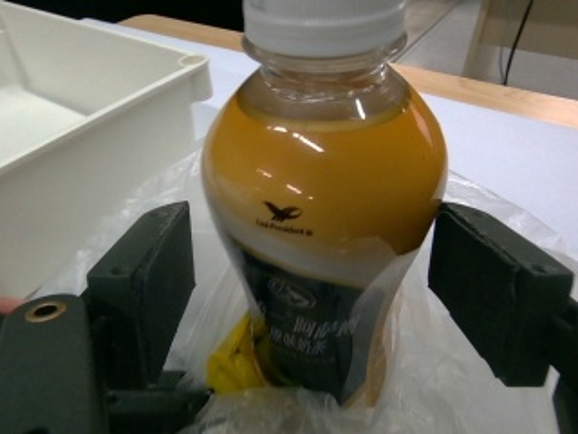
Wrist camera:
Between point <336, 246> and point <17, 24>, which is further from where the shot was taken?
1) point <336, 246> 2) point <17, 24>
2
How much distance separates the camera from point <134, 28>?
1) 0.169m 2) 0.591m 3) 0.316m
2
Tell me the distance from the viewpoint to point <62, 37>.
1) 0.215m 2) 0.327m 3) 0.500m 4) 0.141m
2
